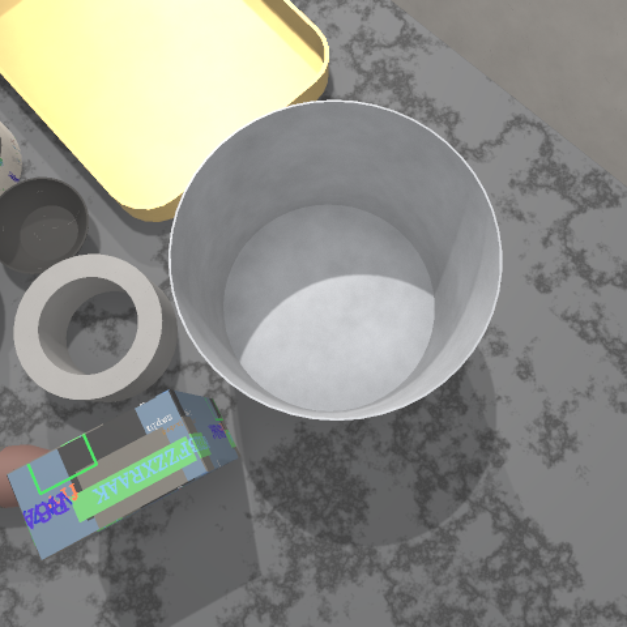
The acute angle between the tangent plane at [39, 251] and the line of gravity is 89°.
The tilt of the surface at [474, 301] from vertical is 2°.
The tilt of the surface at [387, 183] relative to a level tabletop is 87°.
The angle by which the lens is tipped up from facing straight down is 11°.
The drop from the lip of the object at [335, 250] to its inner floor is 14.7 cm.
